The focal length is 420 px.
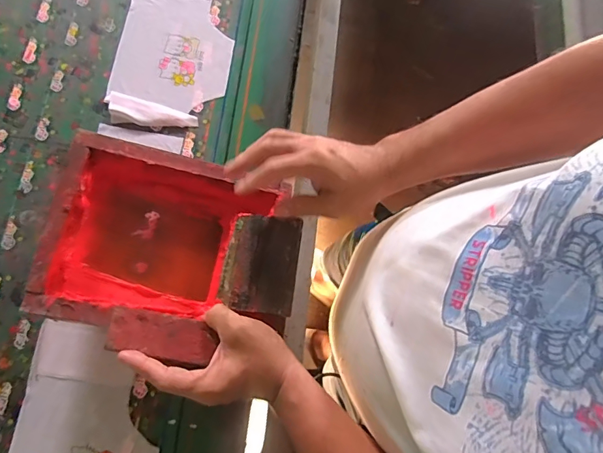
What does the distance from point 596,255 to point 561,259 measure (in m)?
0.021

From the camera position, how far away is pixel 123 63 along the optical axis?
0.583 metres

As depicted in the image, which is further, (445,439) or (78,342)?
(78,342)

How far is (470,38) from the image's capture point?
1759mm

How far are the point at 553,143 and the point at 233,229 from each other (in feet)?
1.108

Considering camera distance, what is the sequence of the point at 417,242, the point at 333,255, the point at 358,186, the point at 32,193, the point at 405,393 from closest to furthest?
the point at 405,393 < the point at 417,242 < the point at 358,186 < the point at 32,193 < the point at 333,255

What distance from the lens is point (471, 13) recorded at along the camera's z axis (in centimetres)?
170.5

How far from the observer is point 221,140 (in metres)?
0.572

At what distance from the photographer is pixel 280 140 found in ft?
1.458

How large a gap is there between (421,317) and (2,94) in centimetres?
60.7

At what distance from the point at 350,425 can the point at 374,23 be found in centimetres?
167.5

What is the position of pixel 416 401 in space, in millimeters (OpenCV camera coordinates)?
(83, 130, 334)

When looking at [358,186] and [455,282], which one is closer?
[455,282]

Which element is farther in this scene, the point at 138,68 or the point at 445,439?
the point at 138,68

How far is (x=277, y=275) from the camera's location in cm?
47.0

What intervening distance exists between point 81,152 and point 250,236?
21.7 cm

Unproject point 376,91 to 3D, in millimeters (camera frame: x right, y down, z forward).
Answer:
(298, -557, 1780)

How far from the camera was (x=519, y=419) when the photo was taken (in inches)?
10.35

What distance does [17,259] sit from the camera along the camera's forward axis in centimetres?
49.4

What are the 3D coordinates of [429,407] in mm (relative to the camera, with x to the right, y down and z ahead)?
(90, 131, 326)

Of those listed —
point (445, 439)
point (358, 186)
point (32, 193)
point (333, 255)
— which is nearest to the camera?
point (445, 439)

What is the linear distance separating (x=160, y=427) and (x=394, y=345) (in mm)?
296

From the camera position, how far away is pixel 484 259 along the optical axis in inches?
13.08
